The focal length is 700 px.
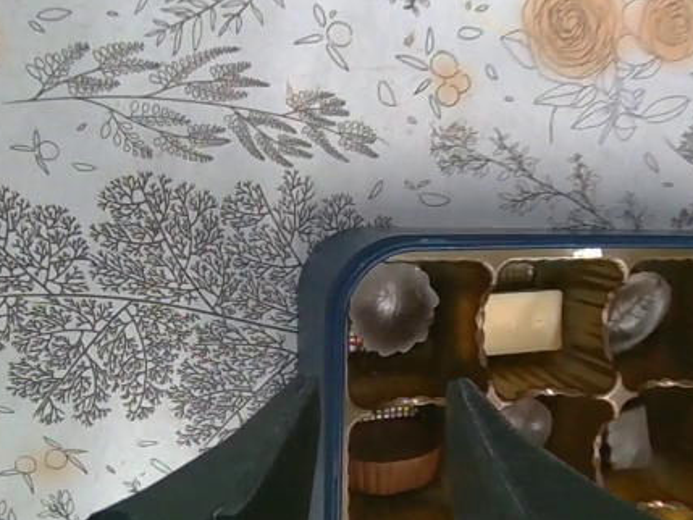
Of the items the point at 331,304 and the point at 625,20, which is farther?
the point at 625,20

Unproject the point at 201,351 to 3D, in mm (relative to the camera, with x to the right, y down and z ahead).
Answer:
(-47, 30, 230)

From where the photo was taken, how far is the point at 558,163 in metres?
0.249

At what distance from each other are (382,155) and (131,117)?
80 millimetres

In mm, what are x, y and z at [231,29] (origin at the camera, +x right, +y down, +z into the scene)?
(-35, -71, 223)

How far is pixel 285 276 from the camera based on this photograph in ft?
0.765

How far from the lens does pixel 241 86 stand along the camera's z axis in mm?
225

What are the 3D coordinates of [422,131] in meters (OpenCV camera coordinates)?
(0.026, -0.043, 0.238)

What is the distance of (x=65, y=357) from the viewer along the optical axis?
222 millimetres

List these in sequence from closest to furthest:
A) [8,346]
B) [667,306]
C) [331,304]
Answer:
[331,304] < [8,346] < [667,306]

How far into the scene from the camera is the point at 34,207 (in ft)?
0.709

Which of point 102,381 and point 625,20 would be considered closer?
point 102,381

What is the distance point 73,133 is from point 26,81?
1.9cm

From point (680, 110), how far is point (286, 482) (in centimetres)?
22.2

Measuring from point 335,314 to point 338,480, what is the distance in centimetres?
4.7

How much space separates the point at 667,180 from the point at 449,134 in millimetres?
90

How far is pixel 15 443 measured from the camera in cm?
22.1

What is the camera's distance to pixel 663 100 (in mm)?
255

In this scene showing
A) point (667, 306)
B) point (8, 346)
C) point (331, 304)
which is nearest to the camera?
point (331, 304)

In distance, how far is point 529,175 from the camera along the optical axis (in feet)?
0.810

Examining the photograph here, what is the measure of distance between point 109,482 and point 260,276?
0.274 feet

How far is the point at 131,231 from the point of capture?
222mm

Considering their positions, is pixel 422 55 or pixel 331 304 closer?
pixel 331 304
